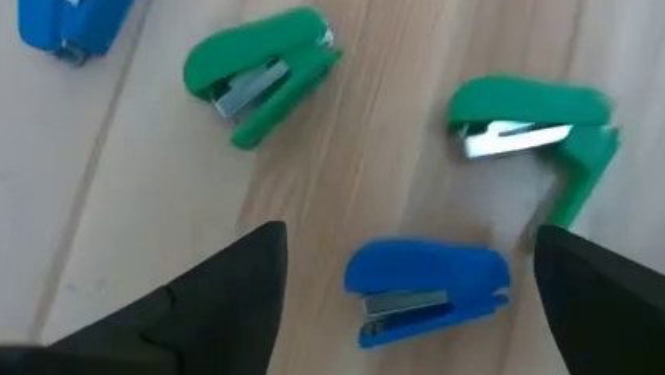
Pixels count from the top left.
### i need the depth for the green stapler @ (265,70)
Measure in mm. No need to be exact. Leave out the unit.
131

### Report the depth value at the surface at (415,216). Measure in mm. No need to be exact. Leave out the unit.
137

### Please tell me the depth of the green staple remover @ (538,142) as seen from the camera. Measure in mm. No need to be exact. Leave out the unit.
122

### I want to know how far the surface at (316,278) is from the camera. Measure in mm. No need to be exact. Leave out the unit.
139

